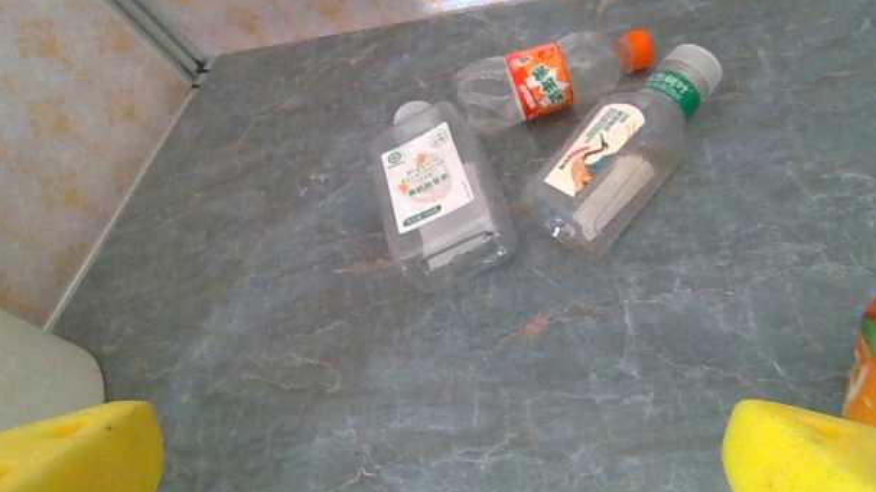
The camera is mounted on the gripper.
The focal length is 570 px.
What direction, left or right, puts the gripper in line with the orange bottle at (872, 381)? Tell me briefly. Right, I think.
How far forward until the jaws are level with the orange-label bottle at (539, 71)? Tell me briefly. Something like 37.0 cm.
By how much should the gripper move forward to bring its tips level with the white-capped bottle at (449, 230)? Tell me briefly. About 27.6 cm, forward only.
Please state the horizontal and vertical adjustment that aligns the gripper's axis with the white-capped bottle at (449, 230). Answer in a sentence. It's 0.6 cm to the right and 10.7 cm down in the gripper's frame.
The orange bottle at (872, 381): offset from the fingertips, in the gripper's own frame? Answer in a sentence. The hand-frame displacement from the fingertips to the orange bottle at (872, 381) is 18.9 cm to the right, 10.1 cm down and 12.0 cm forward.
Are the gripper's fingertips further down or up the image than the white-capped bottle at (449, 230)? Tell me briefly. In the image, the gripper's fingertips appear further down.
